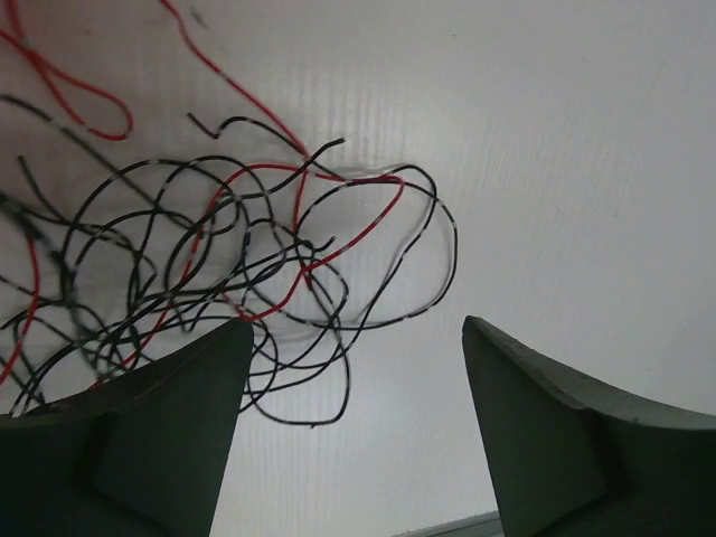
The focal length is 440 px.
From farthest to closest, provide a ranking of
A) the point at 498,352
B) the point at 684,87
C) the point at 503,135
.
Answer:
the point at 684,87, the point at 503,135, the point at 498,352

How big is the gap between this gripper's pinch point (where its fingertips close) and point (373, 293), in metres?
0.049

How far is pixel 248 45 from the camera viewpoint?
0.473ft

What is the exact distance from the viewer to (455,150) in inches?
7.20

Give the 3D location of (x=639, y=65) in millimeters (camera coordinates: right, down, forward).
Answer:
(125, -94, 195)

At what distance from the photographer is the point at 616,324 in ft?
0.855

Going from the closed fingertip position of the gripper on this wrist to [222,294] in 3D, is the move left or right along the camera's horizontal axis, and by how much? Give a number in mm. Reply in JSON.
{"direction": "left", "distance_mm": 53}

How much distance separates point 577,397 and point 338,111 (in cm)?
12.6

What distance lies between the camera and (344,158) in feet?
0.556

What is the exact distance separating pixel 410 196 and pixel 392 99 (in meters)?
0.039

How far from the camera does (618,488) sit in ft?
0.197

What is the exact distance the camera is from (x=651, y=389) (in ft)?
0.984

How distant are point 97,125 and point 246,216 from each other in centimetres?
5.5

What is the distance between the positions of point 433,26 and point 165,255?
0.428 feet

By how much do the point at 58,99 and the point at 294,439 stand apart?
0.170 metres

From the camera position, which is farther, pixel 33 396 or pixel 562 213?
pixel 562 213

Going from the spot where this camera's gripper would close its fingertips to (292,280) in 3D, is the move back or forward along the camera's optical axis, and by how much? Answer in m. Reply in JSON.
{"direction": "forward", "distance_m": 0.033}

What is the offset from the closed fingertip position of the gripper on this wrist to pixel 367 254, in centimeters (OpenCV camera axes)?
(0.5, -2.6, 3.9)

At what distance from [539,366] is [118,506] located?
0.279 ft

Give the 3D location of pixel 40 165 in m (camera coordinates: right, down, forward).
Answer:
(-0.102, -0.035, 0.139)

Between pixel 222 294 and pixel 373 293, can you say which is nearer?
pixel 222 294

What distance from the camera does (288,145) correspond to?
16.1 cm

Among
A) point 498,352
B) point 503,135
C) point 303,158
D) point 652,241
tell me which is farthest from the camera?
point 652,241

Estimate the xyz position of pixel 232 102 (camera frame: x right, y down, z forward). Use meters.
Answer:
(-0.044, -0.059, 0.149)

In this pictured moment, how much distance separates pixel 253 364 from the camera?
19.2 centimetres

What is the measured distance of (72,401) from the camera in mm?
79

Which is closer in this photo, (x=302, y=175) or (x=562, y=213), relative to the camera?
(x=302, y=175)
